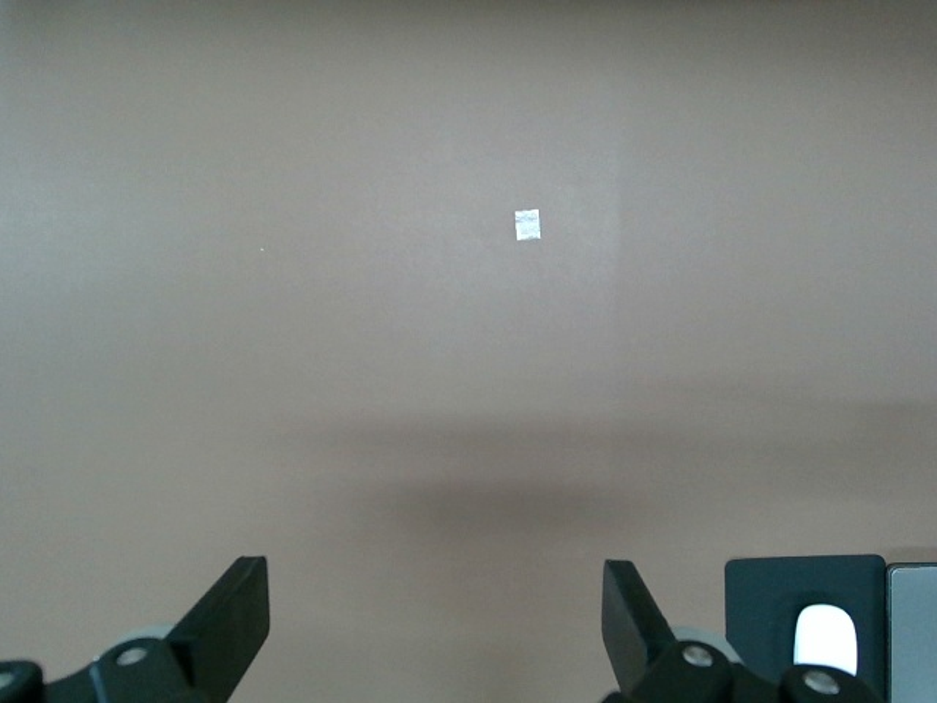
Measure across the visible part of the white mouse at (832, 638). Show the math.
Real size ≈ 5.9 cm
Opposite edges: (795, 630), (856, 643)
Size in the image = √((856 − 795)² + (643 − 630)²) = 62 px
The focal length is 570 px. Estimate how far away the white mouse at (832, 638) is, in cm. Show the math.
Depth = focal length × real size ÷ size in the image = 570 × 5.9 ÷ 62 = 54.2 cm
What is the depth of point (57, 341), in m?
0.618
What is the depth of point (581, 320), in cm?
57.7
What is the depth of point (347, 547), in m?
0.617
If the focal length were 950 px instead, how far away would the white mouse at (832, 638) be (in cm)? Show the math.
Depth = focal length × real size ÷ size in the image = 950 × 5.9 ÷ 62 = 90.4 cm
